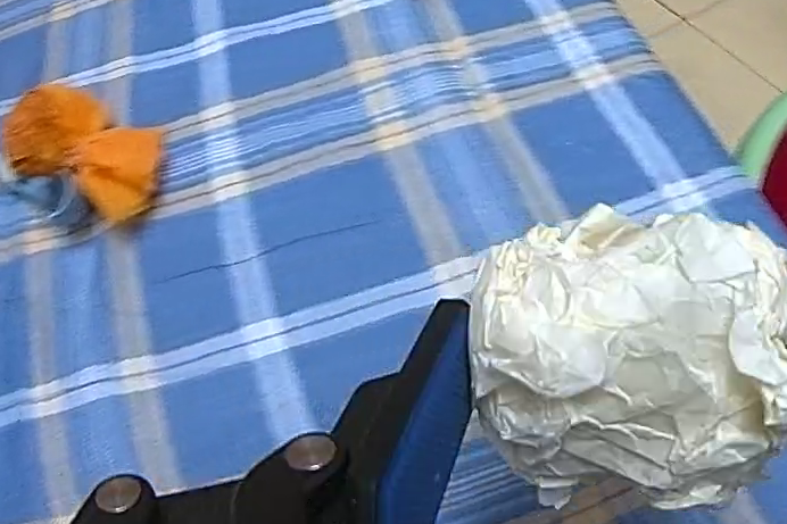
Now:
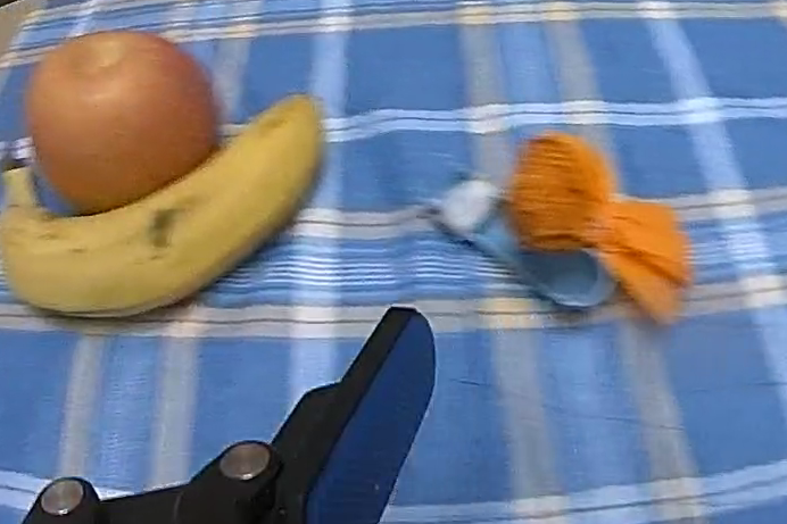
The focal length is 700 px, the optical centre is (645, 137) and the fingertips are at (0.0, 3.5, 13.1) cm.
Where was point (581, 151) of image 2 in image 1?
[64, 94]
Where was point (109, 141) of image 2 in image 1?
out of view
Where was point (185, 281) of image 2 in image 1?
out of view
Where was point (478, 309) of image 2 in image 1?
[19, 242]
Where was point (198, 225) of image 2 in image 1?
out of view
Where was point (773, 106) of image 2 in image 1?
[280, 23]
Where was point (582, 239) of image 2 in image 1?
[49, 161]
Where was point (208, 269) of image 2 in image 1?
out of view
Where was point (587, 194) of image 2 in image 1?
[62, 128]
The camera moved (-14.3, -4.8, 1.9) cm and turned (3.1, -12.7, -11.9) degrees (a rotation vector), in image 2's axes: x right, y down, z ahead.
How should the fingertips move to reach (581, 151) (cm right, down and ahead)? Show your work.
In image 1: (64, 94)
Lens distortion: too large to triangulate
Depth by eye ≈ 21.8 cm
Right of the camera = (x - centre x) · depth / focal length = (581 - 645) · 21.8 / 700 = -2.0 cm
Down from the camera = (y - centre y) · depth / focal length = (151 - 137) · 21.8 / 700 = 0.4 cm
Offset = (right, down, depth) - fingertips = (-2.0, 0.4, 21.8) - (0.0, 3.5, 13.1) = (-2.0, -3.1, 8.7) cm
Is that point where the fingertips would close? no
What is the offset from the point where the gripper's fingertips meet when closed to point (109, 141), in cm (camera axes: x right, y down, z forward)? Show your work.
In image 1: out of view, so can't triangulate
Depth by eye ≈ 17.6 cm
Right of the camera ≈ -17.2 cm
Down from the camera ≈ 0.1 cm
Offset = (right, down, depth) - fingertips = (-17.2, 0.1, 17.6) - (0.0, 3.5, 13.1) = (-17.2, -3.4, 4.5) cm
Is that point where the fingertips would close? no
